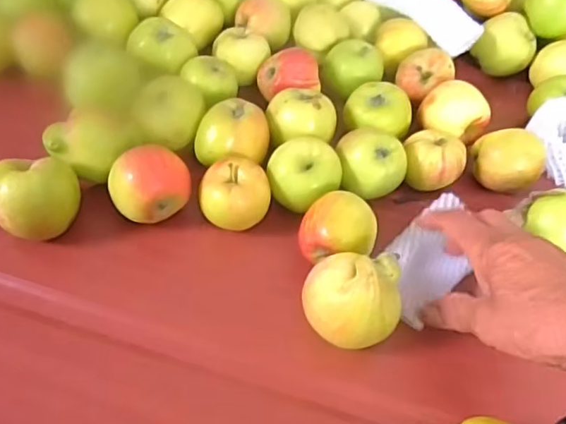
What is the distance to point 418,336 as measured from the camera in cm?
41.1

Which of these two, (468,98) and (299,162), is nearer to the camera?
(299,162)

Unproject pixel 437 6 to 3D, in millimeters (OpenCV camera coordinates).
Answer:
(162, -216, 584)

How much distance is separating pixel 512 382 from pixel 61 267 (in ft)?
1.087

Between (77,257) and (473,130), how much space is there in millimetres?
366

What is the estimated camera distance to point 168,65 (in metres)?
0.519

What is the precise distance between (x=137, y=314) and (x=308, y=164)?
176mm

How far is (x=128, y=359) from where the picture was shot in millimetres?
384

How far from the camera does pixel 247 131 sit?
45.5 centimetres

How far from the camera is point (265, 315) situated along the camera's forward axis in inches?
16.66

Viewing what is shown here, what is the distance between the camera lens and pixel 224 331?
412 mm

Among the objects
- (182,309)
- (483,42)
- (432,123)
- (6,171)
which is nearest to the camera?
(6,171)

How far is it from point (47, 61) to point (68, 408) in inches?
14.21

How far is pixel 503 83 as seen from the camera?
0.643 meters

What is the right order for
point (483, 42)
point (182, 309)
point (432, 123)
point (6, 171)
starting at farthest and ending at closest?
point (483, 42) → point (432, 123) → point (182, 309) → point (6, 171)

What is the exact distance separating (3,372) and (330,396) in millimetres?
223

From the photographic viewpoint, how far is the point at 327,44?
572 mm

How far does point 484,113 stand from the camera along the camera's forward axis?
0.512 metres

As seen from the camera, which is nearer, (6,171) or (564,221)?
(6,171)

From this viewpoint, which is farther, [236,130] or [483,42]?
[483,42]

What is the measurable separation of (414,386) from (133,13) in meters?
0.435

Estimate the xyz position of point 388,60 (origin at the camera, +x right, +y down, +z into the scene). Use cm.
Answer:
(11.0, -15.9, 58.0)

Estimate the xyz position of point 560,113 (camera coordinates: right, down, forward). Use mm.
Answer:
(256, -92, 526)
